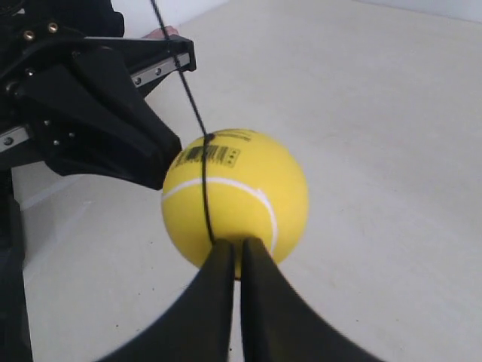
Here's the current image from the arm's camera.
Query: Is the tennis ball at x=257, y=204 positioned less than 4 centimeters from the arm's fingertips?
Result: yep
